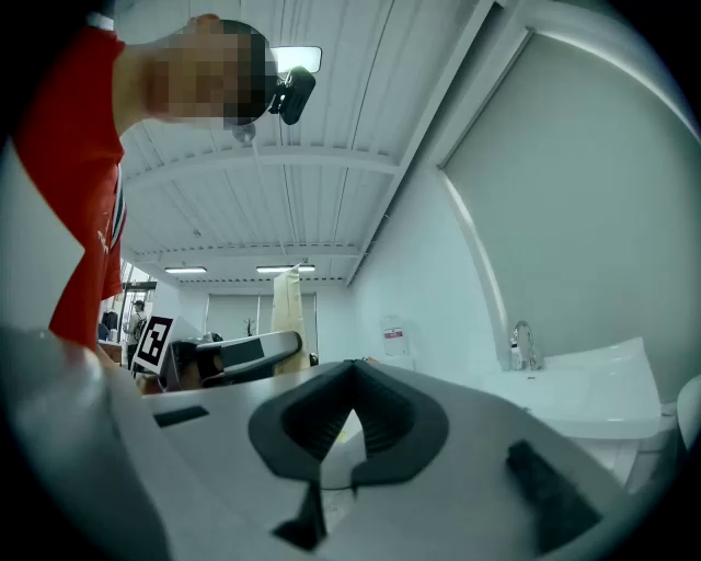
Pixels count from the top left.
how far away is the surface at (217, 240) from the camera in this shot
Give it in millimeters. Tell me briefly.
The distance between the lens and the surface at (217, 240) is 2525 millimeters.

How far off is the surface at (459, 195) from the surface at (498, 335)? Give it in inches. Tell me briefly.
The real-world distance between the surface at (498, 335) and the surface at (459, 195) is approximately 45.4 inches.

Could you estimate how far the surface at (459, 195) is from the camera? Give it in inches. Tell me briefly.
In camera coordinates, the surface at (459, 195) has a depth of 47.4 inches.

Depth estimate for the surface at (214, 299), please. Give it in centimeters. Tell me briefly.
Seen from the camera, the surface at (214, 299) lies at a depth of 407.9 centimeters.

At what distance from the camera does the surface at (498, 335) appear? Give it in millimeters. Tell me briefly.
From the lens, the surface at (498, 335) is about 799 millimeters away.

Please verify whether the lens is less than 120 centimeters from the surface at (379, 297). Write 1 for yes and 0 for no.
0

